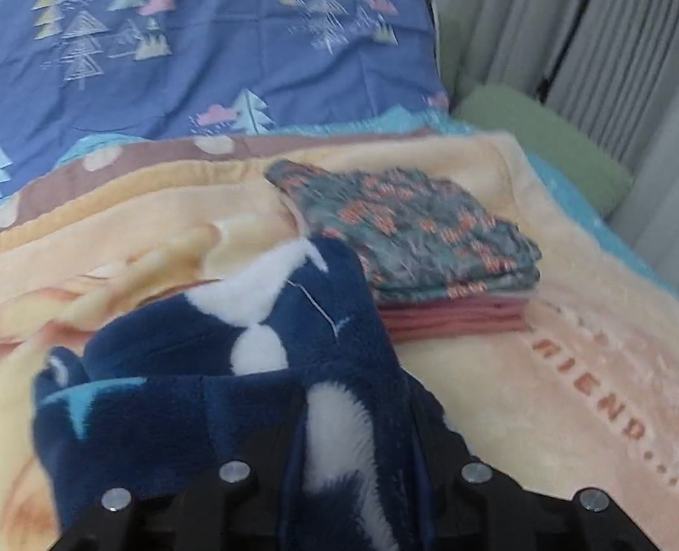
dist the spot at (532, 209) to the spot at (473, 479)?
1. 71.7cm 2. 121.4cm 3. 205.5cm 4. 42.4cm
1
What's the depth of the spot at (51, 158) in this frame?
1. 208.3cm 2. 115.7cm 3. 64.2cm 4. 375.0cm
3
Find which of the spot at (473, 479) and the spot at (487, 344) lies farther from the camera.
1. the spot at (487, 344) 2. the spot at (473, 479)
1
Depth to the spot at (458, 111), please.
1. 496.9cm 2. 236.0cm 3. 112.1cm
3
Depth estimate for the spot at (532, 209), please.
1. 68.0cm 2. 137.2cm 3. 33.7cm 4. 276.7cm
1
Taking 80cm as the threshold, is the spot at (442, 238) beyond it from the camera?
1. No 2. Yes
1
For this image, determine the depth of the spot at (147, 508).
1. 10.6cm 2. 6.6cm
2
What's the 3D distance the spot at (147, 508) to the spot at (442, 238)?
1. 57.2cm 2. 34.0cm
2
